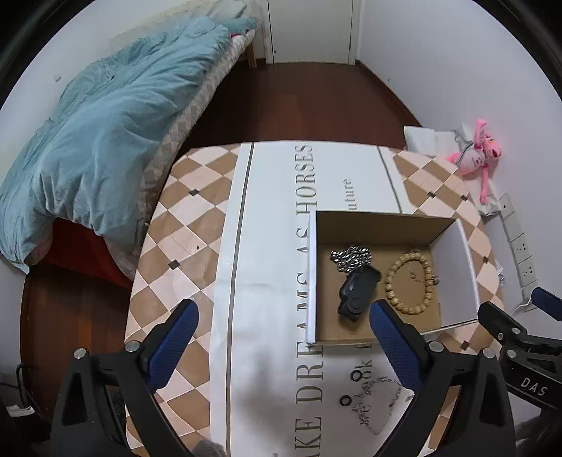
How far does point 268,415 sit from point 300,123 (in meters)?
1.26

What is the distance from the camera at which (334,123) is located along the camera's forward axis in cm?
109.5

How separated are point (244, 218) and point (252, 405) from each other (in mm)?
232

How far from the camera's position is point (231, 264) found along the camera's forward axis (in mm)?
256

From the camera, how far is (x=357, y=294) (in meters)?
0.18

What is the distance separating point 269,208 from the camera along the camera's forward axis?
291mm

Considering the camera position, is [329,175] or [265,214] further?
[329,175]

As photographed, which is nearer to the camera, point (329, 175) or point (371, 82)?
point (329, 175)

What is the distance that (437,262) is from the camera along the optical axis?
0.748 ft

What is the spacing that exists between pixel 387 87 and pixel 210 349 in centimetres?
190.1

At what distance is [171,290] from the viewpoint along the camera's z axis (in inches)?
9.52

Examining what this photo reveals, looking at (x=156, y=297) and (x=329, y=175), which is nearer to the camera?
(x=156, y=297)

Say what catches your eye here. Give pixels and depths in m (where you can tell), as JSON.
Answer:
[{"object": "open cardboard box", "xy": [453, 252], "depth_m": 0.193}, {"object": "black wristband", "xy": [358, 291], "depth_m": 0.180}, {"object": "blue quilt", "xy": [87, 140]}, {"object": "silver chain", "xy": [351, 257]}, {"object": "thin silver necklace", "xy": [381, 405]}, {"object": "wooden bead bracelet", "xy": [409, 283]}]

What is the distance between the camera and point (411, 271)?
23.7 centimetres

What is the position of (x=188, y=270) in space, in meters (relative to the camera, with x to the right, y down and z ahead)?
(-0.119, 0.040, 0.254)

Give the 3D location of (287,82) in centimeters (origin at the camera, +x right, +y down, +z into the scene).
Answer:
(3.6, -127.2, 141.3)

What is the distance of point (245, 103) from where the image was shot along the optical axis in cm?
125.8

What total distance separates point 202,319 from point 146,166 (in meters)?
0.31
